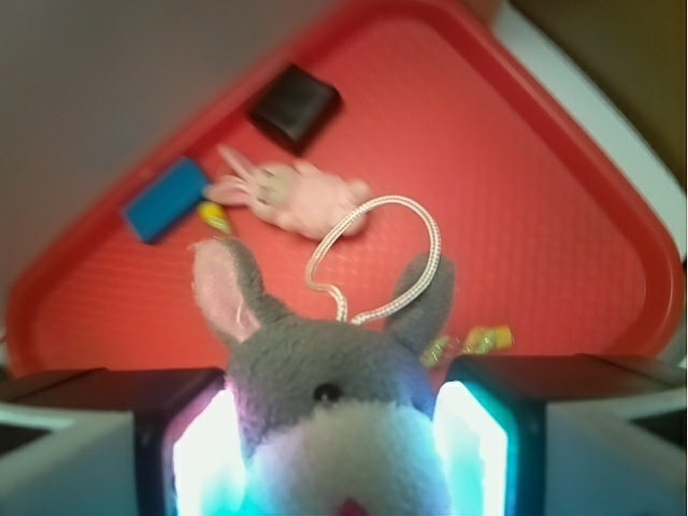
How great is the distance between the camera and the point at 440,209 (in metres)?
0.231

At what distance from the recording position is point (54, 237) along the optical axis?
0.836 ft

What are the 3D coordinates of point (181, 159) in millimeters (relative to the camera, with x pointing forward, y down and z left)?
(245, -73, 102)

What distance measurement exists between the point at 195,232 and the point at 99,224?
0.243 feet

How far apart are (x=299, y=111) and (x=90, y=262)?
7.43 inches

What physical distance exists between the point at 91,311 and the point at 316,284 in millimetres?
170

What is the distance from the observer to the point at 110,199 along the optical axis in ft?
0.825

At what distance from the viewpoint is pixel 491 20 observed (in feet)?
0.768

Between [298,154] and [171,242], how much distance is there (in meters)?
0.109

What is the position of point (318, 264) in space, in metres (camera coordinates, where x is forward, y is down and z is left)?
(0.237, 0.001, 0.005)

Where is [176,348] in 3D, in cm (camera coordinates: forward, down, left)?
(24.6, 6.0, 10.5)

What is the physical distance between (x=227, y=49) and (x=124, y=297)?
193 millimetres

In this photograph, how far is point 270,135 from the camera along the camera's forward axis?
0.801 ft

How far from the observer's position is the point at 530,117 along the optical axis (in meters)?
0.226

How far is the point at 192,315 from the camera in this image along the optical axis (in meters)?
0.245

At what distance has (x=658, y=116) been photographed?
0.709ft

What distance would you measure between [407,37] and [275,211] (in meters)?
0.153

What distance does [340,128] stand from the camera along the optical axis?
240mm
